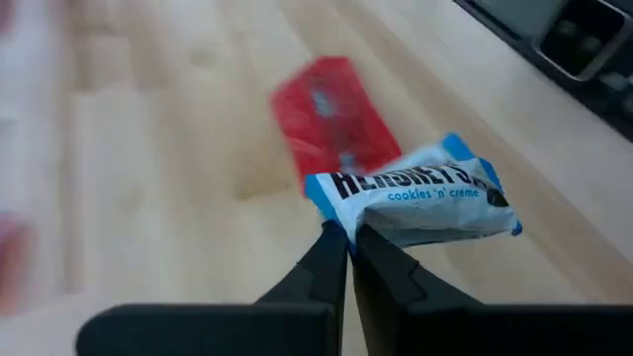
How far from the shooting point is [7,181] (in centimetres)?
19.9

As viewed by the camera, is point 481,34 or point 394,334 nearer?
point 394,334

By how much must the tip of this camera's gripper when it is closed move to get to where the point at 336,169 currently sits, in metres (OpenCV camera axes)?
(0.000, -0.026, 0.074)

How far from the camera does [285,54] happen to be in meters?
0.25

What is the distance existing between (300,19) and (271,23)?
0.03 m

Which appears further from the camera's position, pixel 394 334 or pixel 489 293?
pixel 489 293

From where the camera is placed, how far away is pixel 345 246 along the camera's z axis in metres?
0.09

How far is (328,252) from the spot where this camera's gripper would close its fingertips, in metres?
0.03

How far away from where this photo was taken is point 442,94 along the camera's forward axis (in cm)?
22.0

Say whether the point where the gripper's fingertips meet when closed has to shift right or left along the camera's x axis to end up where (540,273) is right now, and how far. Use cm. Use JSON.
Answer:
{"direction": "right", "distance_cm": 9.8}

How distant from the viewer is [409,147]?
0.648 ft

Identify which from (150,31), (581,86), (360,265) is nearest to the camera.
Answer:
(360,265)

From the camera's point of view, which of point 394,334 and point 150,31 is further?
point 150,31

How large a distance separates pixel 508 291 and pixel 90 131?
0.887 feet

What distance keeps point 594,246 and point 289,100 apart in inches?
7.53

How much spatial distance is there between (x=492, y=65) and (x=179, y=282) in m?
0.25

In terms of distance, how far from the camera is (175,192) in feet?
0.62

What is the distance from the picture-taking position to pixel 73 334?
150 mm

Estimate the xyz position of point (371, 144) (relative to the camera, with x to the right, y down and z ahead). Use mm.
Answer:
(31, -22, 191)

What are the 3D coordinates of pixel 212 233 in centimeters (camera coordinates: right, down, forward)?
(-5.8, 2.9, 17.4)

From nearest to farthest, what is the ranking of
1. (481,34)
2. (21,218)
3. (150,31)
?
(21,218) < (481,34) < (150,31)

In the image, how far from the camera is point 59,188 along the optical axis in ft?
0.64

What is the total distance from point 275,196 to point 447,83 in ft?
0.48

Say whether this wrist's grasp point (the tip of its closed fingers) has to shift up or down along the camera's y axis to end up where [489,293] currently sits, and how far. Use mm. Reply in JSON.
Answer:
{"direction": "down", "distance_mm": 34}

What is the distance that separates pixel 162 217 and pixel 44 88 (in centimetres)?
16.5

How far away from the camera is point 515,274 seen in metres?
0.15

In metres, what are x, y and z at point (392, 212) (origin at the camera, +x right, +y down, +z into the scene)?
(0.024, 0.010, 0.107)
